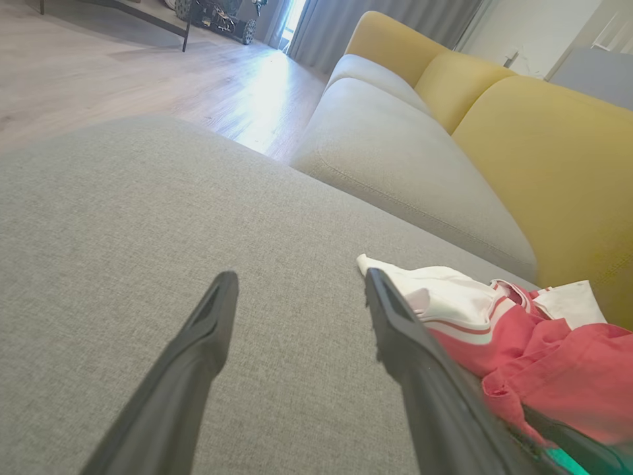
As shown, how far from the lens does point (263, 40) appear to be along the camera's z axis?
331.7 centimetres

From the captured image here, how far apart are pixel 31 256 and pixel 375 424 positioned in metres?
0.23

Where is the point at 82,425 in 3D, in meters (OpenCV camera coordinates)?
(-0.107, 0.085, 0.133)

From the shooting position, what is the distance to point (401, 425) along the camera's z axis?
0.20 metres

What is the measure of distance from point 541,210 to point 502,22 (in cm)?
227.6

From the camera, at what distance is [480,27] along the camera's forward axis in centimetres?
275.0

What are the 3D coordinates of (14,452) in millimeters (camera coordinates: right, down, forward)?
(-126, 90, 117)

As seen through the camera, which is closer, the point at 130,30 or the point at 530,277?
the point at 530,277

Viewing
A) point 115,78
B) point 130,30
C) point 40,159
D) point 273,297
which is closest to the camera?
point 273,297

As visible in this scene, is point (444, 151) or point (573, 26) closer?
point (444, 151)

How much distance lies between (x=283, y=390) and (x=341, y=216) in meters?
0.23

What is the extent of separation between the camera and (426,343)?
2.97 inches

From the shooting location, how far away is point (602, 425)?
0.23 meters

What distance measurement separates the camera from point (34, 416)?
128 millimetres

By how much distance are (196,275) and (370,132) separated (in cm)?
67.0

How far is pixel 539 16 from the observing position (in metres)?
1.90

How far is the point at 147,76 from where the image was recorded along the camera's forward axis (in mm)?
1423

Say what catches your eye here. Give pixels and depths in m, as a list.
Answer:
- grey sofa seat [405, 165]: 0.689 m
- garment [570, 376]: 0.240 m
